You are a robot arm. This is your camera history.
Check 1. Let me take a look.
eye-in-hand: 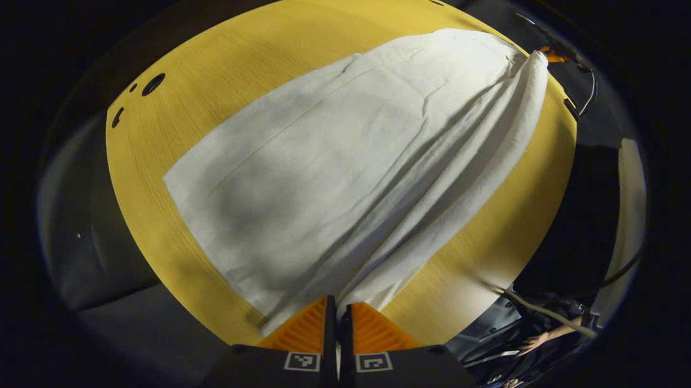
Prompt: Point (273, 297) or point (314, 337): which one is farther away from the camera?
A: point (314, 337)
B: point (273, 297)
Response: B

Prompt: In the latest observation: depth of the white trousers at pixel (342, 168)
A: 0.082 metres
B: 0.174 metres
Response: B

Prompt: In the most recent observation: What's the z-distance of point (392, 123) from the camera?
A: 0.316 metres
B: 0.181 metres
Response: B

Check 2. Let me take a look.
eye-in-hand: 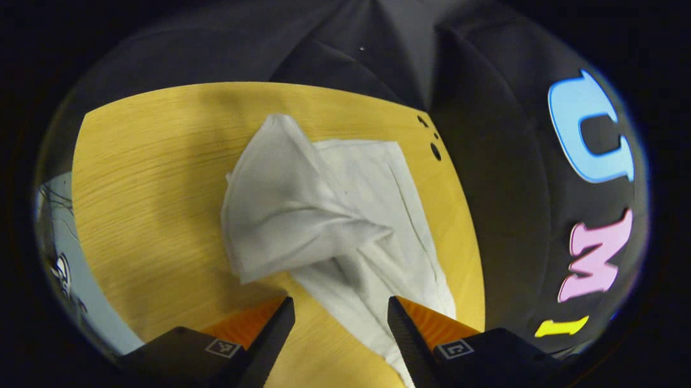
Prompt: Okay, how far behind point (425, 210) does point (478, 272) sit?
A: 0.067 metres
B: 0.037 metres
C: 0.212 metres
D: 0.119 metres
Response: C

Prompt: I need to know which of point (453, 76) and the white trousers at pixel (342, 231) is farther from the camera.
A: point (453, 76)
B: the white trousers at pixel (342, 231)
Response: A

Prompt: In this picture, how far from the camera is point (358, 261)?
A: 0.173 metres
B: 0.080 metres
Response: A

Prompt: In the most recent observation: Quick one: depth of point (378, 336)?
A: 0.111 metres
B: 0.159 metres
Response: B

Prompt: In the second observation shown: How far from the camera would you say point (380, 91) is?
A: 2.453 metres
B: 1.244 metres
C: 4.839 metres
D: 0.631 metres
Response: D

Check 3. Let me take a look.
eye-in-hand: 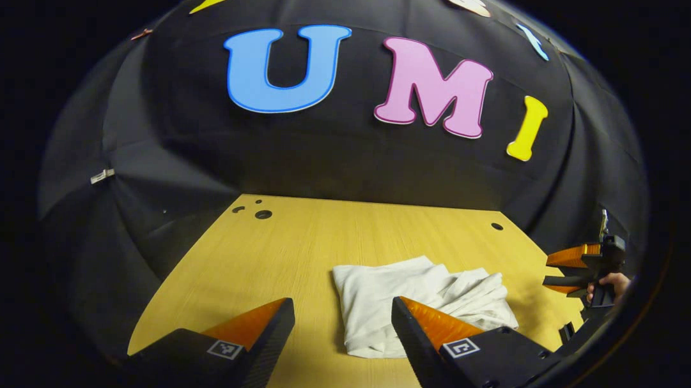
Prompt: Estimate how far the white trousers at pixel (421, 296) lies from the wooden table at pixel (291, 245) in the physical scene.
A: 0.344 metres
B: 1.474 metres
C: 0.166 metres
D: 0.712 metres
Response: A

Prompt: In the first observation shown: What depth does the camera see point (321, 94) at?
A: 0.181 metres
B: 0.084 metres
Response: A

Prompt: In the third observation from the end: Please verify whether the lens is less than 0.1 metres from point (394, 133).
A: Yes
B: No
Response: B

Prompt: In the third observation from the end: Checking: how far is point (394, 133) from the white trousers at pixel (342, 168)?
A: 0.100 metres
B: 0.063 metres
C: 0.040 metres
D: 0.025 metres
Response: B

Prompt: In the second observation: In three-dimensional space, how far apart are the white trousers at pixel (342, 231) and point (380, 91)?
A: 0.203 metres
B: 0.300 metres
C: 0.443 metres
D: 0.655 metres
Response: D

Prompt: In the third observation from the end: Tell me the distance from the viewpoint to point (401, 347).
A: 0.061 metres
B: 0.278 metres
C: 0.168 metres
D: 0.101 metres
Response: A

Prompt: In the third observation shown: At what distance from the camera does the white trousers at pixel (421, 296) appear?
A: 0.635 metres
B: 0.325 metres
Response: B

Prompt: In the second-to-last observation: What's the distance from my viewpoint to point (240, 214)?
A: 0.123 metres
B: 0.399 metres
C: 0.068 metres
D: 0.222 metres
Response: A

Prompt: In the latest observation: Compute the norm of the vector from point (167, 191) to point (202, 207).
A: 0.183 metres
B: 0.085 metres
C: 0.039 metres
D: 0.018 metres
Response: A

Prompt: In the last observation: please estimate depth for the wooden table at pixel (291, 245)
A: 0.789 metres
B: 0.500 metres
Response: B

